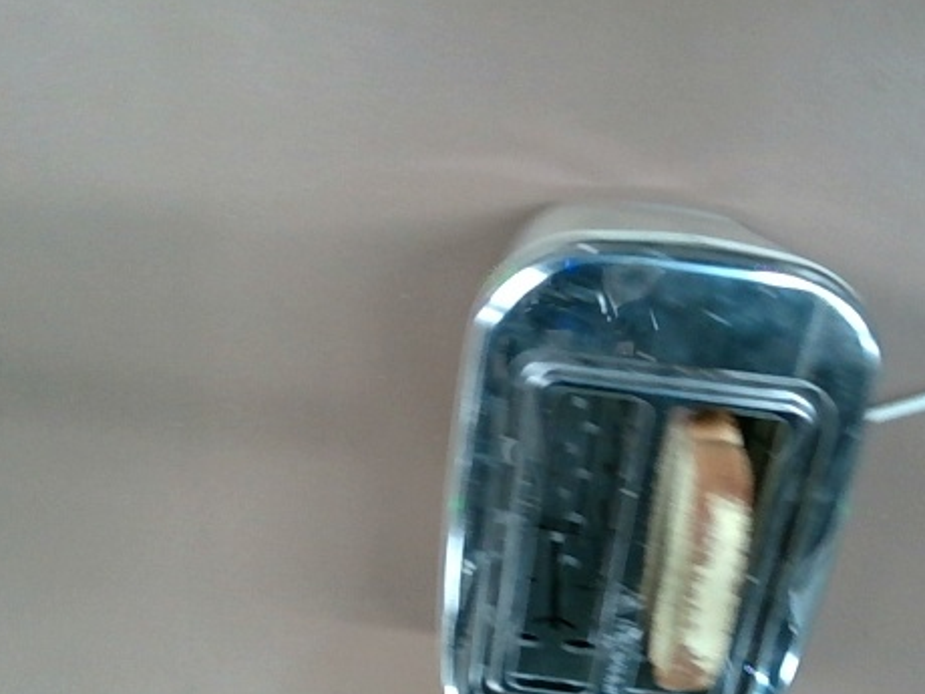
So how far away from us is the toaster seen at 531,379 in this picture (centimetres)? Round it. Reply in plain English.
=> The toaster seen at 531,379 is at a depth of 29 cm.
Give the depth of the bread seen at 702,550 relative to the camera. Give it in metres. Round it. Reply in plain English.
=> The bread seen at 702,550 sits 0.27 m from the camera.
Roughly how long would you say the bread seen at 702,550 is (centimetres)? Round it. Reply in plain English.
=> In the real world, the longest dimension of the bread seen at 702,550 is about 11 cm.
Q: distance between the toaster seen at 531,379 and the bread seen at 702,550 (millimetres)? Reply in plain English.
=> The segment joining the toaster seen at 531,379 and the bread seen at 702,550 has a length of 87 mm.
